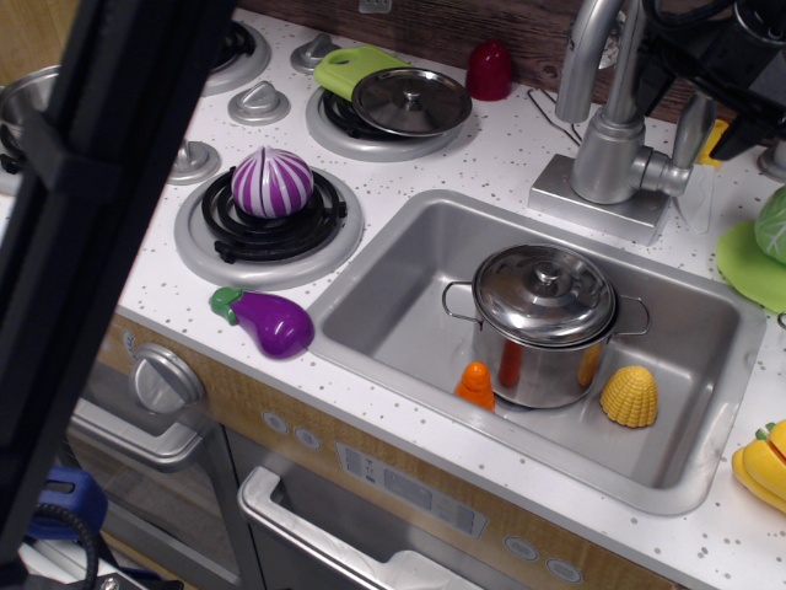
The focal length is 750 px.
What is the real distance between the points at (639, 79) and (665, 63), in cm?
2.0
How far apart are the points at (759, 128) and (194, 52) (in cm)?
38.5
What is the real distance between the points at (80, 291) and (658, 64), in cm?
38.3
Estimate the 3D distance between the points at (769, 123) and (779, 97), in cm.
1.7
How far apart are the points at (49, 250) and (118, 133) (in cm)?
2.7
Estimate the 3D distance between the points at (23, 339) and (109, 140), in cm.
4.6
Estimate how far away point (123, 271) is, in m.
0.162
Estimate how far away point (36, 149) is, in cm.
15.3
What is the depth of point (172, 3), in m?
0.137
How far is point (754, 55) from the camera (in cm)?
39.8
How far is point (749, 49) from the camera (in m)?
0.397
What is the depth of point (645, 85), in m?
0.459
